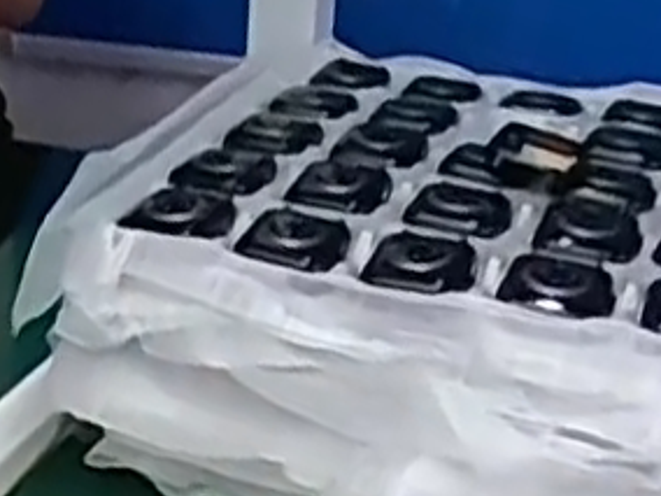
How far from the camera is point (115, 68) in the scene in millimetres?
1353

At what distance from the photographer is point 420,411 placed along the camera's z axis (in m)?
0.50

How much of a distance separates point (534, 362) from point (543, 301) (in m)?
0.02

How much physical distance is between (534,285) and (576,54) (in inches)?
27.94

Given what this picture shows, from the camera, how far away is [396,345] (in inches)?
19.88

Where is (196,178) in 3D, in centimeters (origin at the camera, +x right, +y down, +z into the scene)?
(-5.5, -2.9, 58.9)

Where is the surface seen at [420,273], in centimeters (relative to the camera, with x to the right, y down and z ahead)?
(3.1, 0.9, 51.8)

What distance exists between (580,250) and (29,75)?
95.3 centimetres

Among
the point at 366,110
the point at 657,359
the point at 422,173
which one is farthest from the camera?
the point at 366,110

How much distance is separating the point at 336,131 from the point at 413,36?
0.61 m

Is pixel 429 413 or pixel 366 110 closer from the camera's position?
pixel 429 413

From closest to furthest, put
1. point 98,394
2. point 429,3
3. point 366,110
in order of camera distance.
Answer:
point 98,394 → point 366,110 → point 429,3

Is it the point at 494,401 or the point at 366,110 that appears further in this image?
the point at 366,110

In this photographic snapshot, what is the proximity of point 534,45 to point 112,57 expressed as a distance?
0.39m

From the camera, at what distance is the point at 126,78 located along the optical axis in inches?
53.42

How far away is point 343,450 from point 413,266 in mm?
70

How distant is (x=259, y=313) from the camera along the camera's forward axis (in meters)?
0.51

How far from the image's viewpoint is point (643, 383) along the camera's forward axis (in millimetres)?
477

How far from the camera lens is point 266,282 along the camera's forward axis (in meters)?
0.52

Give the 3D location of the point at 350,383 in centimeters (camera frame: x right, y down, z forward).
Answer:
(0.7, 4.7, 50.9)

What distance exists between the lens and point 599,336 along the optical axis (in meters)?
0.49

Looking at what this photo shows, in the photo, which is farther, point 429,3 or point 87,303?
point 429,3

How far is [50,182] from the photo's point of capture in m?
1.33
